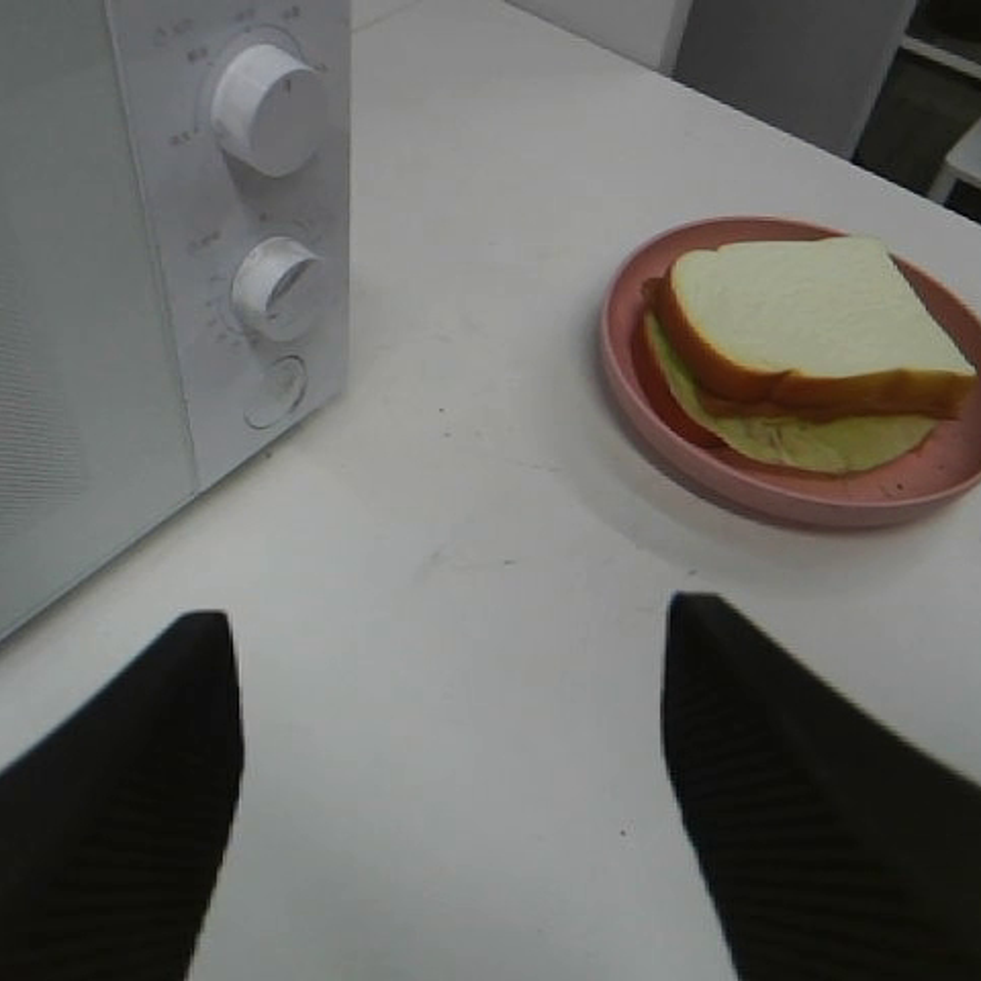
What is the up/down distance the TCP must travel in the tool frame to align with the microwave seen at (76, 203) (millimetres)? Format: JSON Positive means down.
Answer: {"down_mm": -34}
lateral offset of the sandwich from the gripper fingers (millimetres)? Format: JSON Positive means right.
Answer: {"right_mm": 156}
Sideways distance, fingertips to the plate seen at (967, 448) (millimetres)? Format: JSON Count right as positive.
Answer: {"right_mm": 236}
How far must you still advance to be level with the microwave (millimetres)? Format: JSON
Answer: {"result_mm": 196}
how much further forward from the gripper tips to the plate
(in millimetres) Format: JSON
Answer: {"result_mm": 322}
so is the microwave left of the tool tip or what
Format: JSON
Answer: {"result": true}
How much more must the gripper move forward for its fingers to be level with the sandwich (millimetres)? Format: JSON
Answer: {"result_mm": 328}
